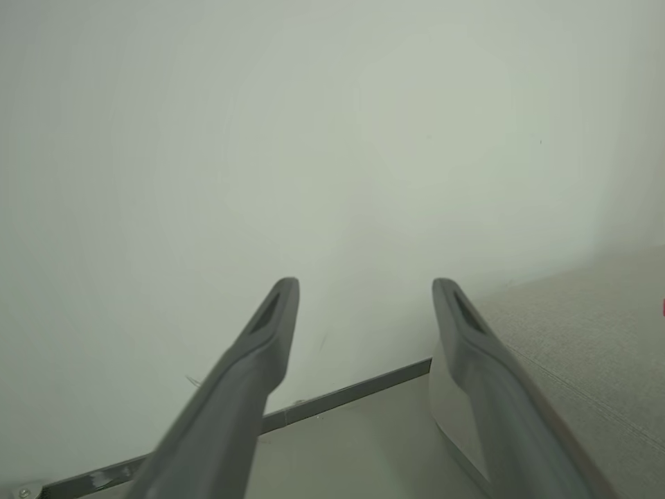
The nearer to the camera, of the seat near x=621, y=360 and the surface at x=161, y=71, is the seat near x=621, y=360.
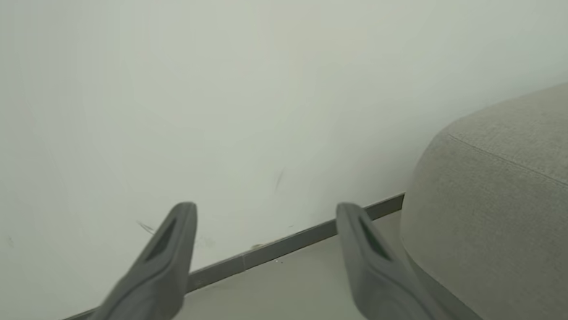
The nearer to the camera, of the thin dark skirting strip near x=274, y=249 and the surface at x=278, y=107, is the surface at x=278, y=107.
